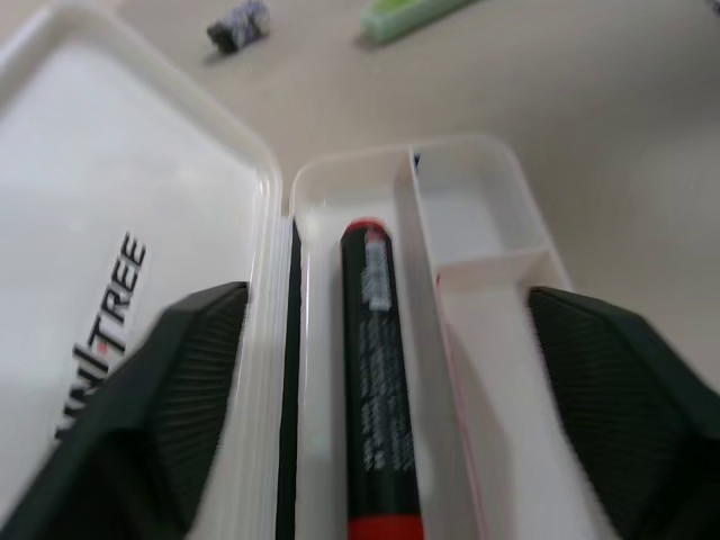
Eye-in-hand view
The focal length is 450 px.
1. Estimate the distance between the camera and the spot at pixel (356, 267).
143mm
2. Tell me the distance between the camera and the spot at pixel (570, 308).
85mm
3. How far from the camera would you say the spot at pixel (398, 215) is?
174mm
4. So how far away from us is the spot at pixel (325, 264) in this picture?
165mm
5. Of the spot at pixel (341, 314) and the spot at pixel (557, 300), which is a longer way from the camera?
The spot at pixel (341, 314)
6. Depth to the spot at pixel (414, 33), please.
262mm
